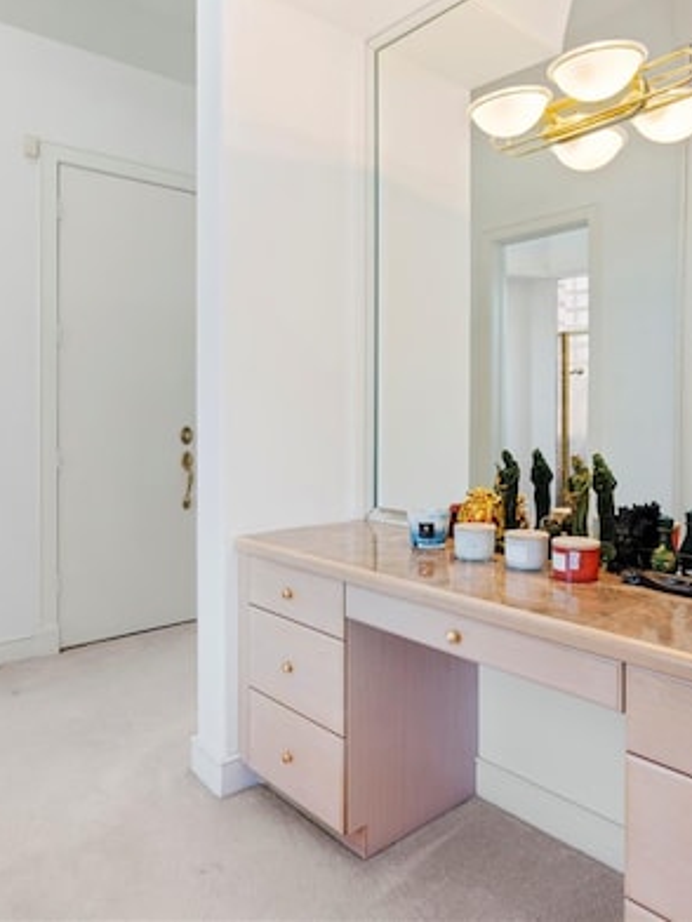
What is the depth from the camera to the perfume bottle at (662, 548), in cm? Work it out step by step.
Edge pixels: (663, 516), (663, 572)
Physical size across the view ≈ 11.8 cm
Size in the image = 572 - 516 = 56 px
Focal length ≈ 700 px
Depth = focal length * physical size / size in the image = 700 * 11.8 / 56 = 147.5 cm
